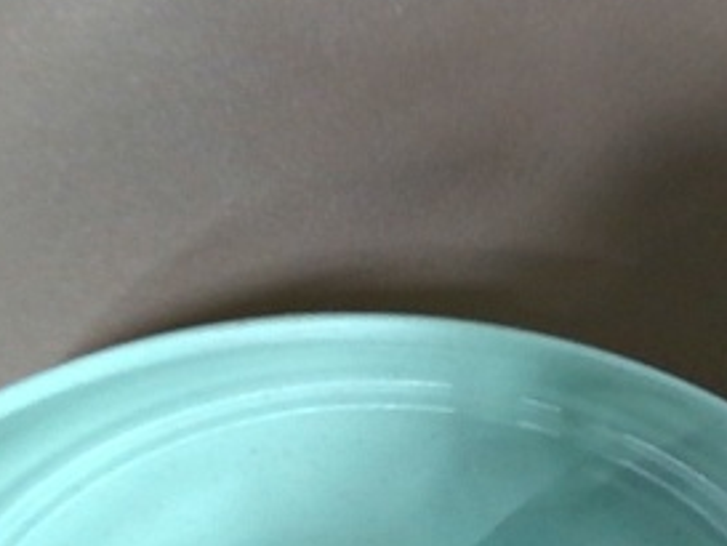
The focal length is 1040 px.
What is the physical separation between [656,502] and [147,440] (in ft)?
0.242

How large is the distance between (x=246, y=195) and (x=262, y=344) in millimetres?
29

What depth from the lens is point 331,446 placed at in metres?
0.152

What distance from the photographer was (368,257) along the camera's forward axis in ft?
0.502

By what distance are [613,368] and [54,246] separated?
83mm

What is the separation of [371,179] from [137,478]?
5.4cm

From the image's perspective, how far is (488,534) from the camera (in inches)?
6.10

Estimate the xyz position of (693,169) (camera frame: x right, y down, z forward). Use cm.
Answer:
(4.7, -1.5, 14.4)

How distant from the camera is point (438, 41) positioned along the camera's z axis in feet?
0.473

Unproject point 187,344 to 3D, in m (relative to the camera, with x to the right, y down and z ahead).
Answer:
(-0.020, 0.009, 0.129)

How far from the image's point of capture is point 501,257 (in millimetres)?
151

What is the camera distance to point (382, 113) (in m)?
0.147

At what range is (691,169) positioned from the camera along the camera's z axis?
144 millimetres

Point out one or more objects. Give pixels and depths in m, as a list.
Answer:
- green plate (27,542): 0.160 m

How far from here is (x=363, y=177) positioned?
0.492 ft
